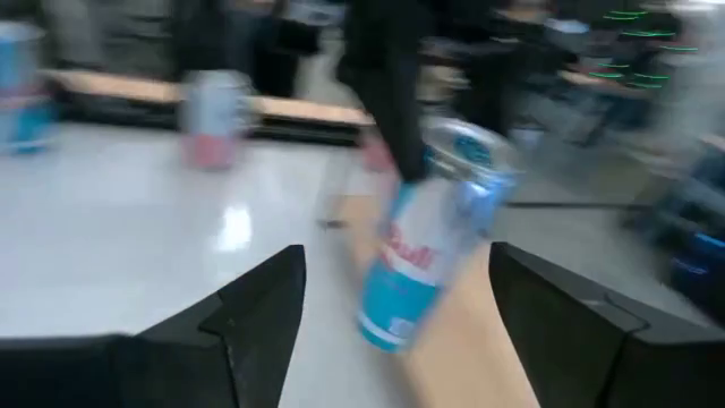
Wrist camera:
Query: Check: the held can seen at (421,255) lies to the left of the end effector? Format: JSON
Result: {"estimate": false}
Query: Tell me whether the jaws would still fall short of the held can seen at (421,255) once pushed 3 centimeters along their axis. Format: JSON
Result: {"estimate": true}
